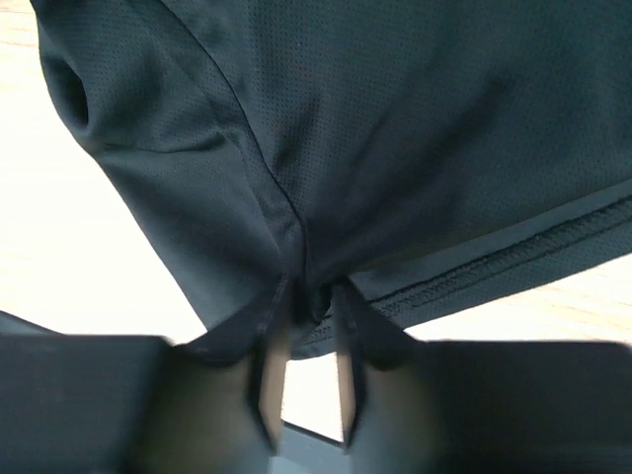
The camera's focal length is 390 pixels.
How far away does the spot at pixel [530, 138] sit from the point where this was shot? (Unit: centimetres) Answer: approximately 11.5 cm
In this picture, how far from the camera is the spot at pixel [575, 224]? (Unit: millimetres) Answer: approximately 123 mm
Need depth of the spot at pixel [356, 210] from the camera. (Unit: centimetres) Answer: approximately 14.2 cm
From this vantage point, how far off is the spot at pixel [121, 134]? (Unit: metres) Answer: approximately 0.151 m
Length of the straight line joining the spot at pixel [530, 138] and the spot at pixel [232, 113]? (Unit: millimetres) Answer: approximately 100 mm
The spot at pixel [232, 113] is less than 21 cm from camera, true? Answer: yes
